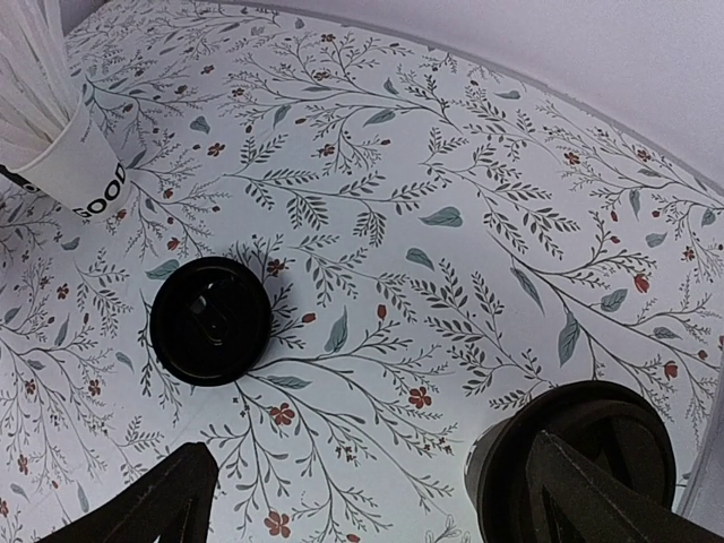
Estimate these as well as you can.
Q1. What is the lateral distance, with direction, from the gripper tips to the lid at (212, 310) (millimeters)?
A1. 108 millimeters left, more or less.

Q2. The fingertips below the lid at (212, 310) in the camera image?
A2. Yes.

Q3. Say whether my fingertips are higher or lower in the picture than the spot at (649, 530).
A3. In the picture, the fingertips appear higher than the spot at (649, 530).

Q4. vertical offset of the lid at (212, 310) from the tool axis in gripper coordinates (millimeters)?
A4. Move 49 millimeters down.

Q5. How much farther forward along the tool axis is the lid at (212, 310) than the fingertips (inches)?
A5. Approx. 6.3 inches.

